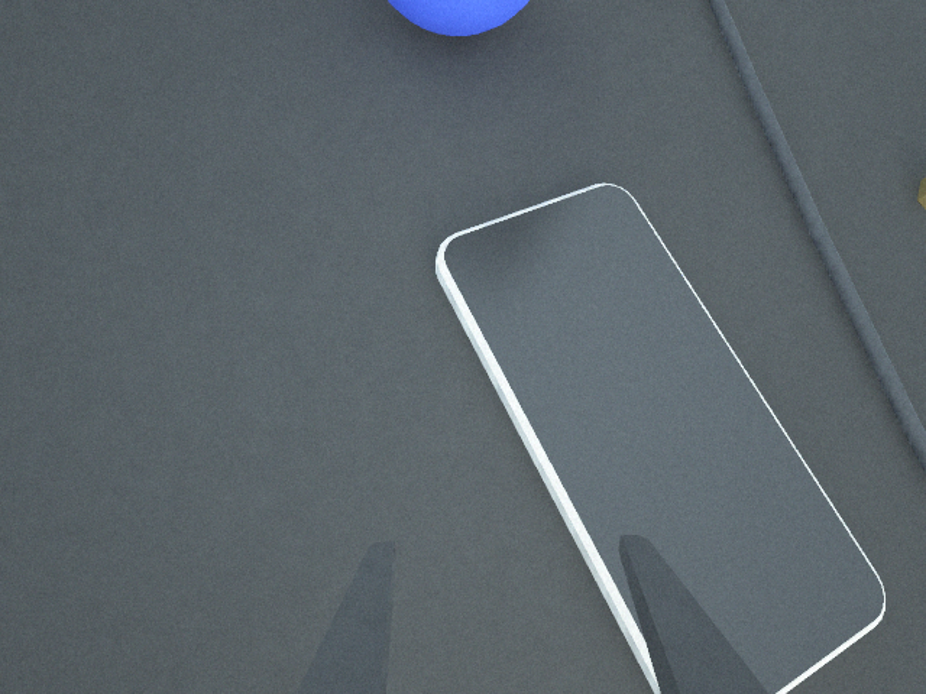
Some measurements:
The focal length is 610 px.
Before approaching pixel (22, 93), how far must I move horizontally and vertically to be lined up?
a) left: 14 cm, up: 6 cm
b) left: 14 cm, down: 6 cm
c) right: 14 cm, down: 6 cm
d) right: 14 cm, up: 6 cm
a
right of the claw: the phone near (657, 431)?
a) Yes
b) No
a
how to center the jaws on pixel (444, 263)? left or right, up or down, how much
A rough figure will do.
left: 1 cm, up: 2 cm
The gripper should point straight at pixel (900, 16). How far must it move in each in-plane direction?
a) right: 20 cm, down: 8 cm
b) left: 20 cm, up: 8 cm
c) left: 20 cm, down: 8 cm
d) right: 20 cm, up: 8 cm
d
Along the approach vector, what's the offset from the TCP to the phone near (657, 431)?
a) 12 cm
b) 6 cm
b
